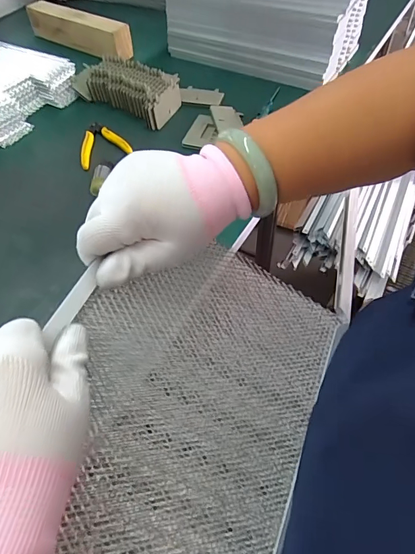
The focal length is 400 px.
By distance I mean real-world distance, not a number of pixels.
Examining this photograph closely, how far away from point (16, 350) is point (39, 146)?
1.683 feet

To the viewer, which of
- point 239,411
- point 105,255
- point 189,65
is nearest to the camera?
point 105,255

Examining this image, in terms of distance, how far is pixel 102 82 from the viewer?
0.658 meters

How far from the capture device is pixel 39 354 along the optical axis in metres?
0.215

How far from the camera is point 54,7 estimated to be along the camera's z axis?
0.802m

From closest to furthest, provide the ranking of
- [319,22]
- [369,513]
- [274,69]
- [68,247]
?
[369,513]
[68,247]
[319,22]
[274,69]

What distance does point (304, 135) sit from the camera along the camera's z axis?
284mm

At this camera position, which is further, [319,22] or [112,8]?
[112,8]

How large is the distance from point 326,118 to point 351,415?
197 millimetres

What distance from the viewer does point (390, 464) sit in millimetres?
186

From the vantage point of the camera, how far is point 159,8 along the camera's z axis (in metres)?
0.914

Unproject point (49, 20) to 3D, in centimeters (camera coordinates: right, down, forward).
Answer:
(-34.5, -55.9, 80.7)

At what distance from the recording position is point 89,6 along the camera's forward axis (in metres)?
1.008

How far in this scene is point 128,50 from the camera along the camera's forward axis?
2.519 feet

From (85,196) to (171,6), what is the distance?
0.433 m

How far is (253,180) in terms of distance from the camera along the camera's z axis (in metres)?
0.280

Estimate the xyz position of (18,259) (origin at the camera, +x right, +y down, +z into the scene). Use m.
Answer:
(-0.233, -0.024, 0.491)

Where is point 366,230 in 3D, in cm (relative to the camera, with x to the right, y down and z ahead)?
(24.9, -7.6, 62.5)

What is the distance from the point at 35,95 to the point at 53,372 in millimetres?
620

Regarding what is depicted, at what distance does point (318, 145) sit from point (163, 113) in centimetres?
41.6

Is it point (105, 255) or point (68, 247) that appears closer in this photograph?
point (105, 255)

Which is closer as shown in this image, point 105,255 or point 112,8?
point 105,255

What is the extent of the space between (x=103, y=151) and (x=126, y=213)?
0.390m
